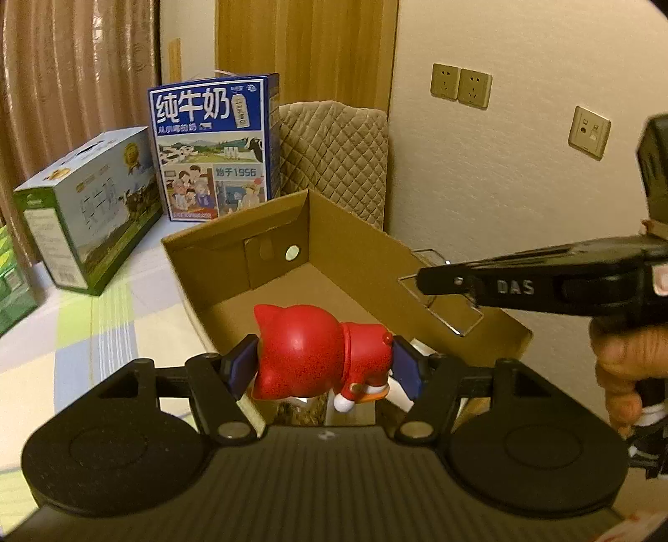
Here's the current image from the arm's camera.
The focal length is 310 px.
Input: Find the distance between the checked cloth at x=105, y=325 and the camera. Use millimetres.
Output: 367 mm.
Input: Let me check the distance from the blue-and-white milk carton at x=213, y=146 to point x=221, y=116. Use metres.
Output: 0.056 m.
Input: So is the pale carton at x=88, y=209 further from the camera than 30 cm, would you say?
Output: Yes.
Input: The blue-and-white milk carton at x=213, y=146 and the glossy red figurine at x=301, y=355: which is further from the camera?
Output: The blue-and-white milk carton.
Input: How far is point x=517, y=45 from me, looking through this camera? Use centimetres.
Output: 44.9 cm.
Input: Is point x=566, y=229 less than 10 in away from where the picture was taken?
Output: No.
